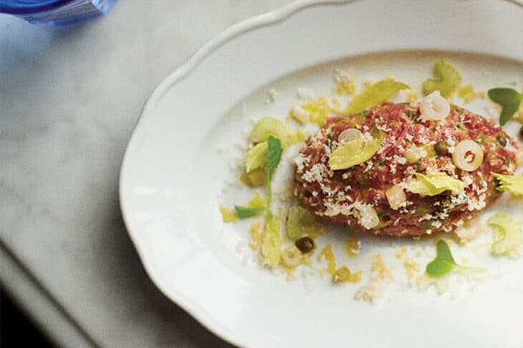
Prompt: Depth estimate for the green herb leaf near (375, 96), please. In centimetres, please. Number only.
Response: 61.0

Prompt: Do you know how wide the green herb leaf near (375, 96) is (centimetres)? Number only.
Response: 1.1

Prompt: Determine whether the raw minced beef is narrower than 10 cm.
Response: Yes

